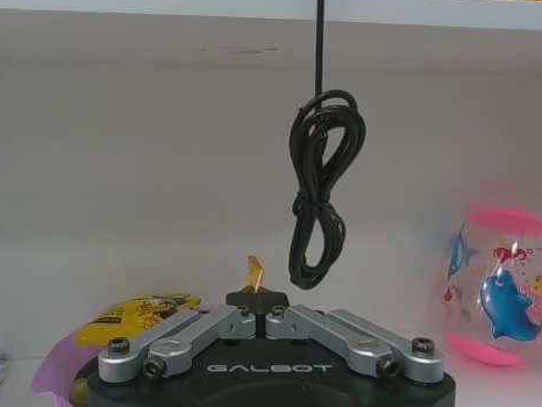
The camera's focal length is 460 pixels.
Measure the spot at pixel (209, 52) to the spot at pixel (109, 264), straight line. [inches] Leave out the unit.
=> 10.3
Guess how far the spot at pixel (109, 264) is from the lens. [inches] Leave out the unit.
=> 19.8
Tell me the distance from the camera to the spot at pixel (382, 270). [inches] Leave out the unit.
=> 22.8
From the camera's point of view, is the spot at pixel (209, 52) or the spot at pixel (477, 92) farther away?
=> spot at pixel (477, 92)
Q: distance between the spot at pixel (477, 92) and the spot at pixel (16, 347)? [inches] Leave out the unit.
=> 24.1
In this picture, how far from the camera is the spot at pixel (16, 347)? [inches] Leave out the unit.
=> 19.5
